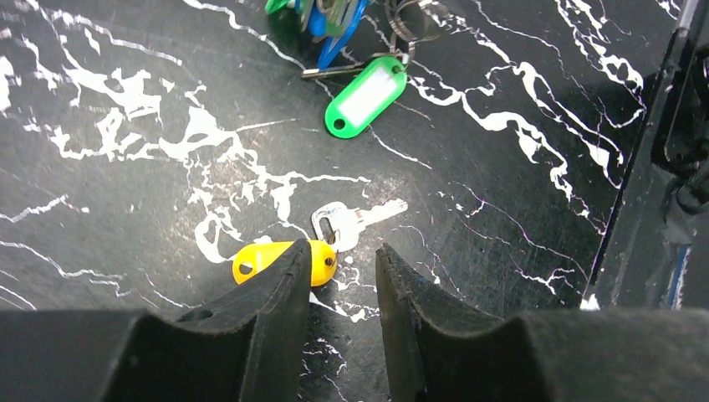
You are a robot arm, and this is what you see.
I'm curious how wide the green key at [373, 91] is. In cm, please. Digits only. 2.1
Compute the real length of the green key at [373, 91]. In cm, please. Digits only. 5.0
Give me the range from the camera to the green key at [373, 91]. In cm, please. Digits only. 18.1
